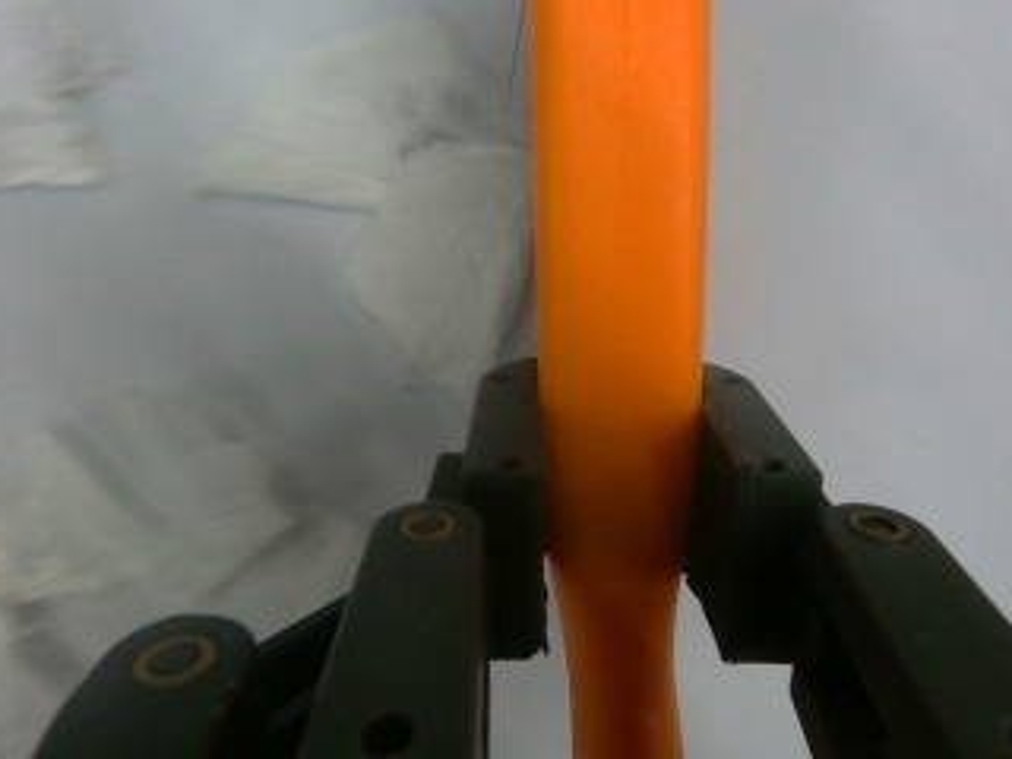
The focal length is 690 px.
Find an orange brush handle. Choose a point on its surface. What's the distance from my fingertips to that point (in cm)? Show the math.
Where the fingertips would meet: at (603, 418), depth ≈ 11.2 cm
Orange brush handle: at (621, 49), depth ≈ 7.7 cm
Forward = object depth − fingertip depth = 7.7 − 11.2 = -3.5 cm
Right of the fingertips ≈ -0.1 cm
Down from the fingertips ≈ -4.4 cm
Total distance = √(forward² + right² + down²) = √((-3.5)² + (-0.1)² + (-4.4)²) = 5.6 cm
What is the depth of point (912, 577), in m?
0.063
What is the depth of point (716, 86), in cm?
15.0
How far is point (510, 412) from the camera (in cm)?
9.1
